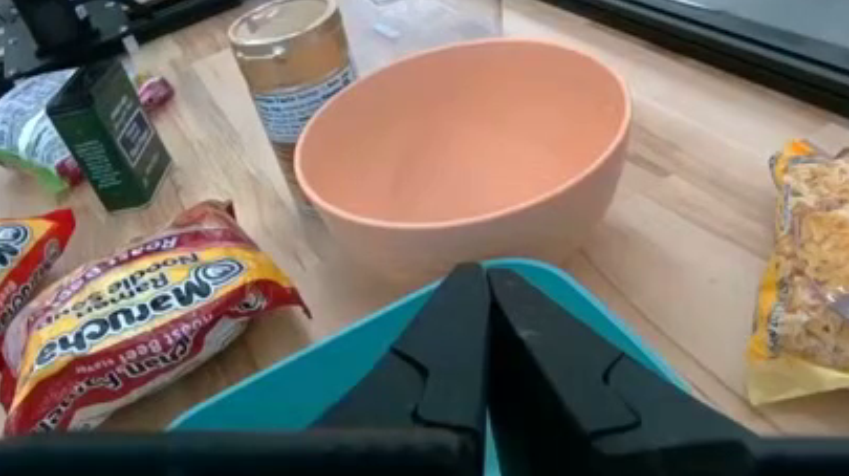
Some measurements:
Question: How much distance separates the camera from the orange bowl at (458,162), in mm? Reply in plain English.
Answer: It's about 369 millimetres away.

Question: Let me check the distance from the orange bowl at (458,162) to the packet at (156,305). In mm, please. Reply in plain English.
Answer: Approximately 169 millimetres.

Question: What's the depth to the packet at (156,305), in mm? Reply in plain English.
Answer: Its depth is about 276 millimetres.

